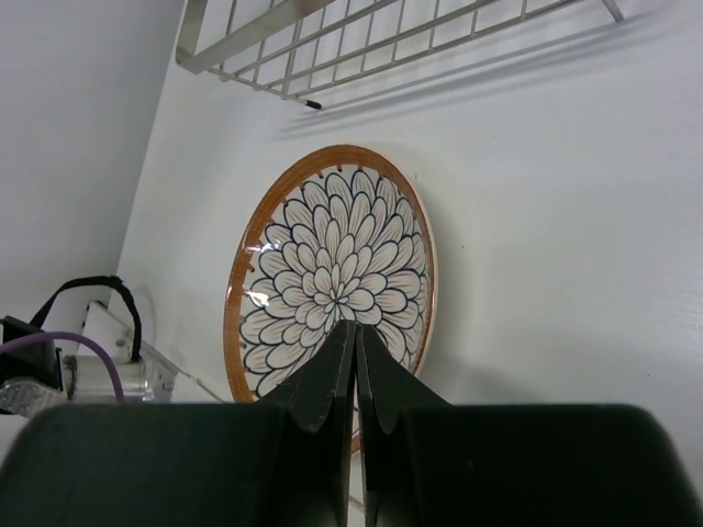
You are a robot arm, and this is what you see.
- In this picture, how far from the camera is the petal-patterned plate located at (337,244)?
- 11.9 in from the camera.
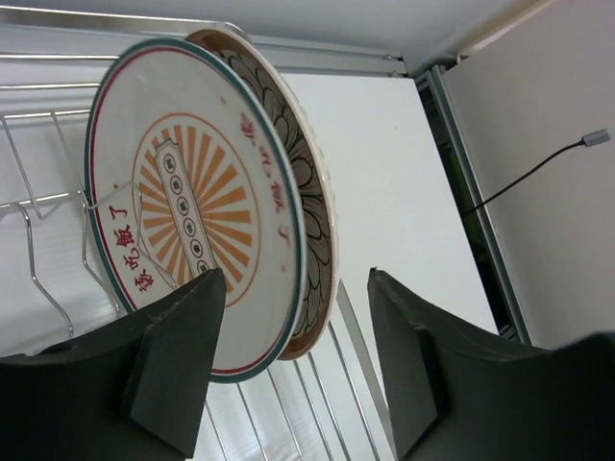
- In this picture, how far from the camera is the rack located at (302,410)?
- 14.1 in from the camera.
